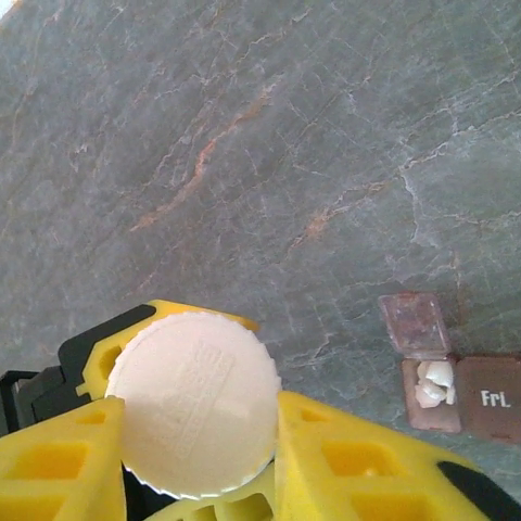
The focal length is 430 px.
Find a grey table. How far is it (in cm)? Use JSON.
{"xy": [287, 130], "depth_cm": 29.3}
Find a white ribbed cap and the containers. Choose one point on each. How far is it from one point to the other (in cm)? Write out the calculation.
White ribbed cap: at (192, 404), depth ≈ 9.3 cm
Containers: at (467, 385), depth ≈ 20.8 cm
Difference across the image ≈ 13.6 cm
Depth difference = 20.8 − 9.3 = 11.5 cm
Total distance = √(difference across the image² + depth difference²) = √(13.6² + 11.5²) = 17.8 cm
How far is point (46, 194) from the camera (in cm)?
49.9
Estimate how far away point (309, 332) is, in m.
0.28
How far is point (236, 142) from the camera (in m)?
0.32
